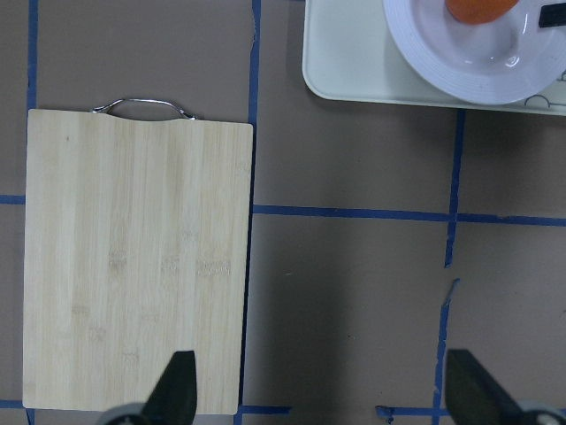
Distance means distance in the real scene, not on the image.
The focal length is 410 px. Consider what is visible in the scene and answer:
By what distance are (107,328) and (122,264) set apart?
7.5cm

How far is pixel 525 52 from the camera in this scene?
440mm

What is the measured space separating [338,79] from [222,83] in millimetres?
131

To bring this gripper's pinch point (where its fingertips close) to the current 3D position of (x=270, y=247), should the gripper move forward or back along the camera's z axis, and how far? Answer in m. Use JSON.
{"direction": "forward", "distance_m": 0.317}

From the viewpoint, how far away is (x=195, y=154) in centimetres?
45.3

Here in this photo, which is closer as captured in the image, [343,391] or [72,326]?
[72,326]

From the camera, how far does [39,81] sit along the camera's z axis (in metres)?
0.450

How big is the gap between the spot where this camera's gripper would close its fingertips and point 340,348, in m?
0.348

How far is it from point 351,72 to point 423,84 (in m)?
0.085

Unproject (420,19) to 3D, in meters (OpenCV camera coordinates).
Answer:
(0.147, -0.212, 0.447)

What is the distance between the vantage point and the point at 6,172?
0.455m

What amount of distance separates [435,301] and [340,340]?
0.400 ft

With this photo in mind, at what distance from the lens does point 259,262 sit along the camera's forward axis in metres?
0.478

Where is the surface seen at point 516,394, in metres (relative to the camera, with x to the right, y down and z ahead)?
(0.284, 0.222, 0.504)

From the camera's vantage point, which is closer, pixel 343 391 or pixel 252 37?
pixel 252 37

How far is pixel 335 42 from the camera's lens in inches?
18.16

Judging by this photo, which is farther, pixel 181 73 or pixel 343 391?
pixel 343 391

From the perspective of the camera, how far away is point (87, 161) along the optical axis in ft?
1.471

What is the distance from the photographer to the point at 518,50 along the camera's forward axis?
44.4cm

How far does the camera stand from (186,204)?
0.456 meters

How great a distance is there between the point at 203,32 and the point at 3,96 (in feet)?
0.756

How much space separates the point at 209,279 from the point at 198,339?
0.071 m

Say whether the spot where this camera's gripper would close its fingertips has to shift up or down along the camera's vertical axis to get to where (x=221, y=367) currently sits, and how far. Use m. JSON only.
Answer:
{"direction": "down", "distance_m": 0.119}

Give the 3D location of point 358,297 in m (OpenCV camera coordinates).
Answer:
(0.087, 0.098, 0.485)

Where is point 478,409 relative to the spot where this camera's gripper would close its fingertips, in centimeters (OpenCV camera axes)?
(4.5, 0.0, -3.9)
